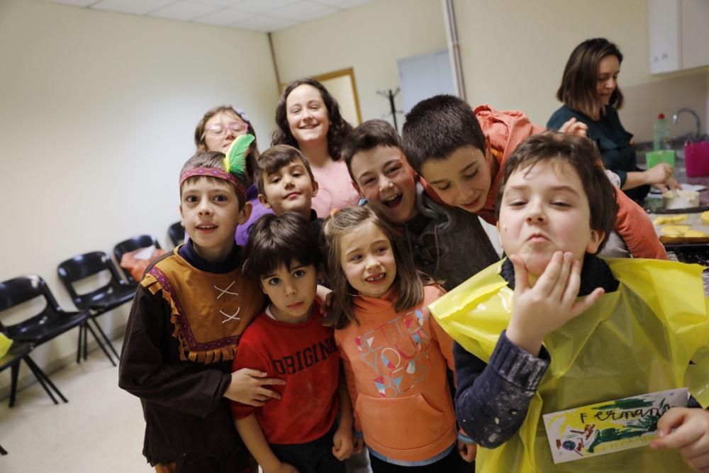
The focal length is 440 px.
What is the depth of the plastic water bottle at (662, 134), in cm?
319.5
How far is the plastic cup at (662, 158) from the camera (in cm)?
268.7
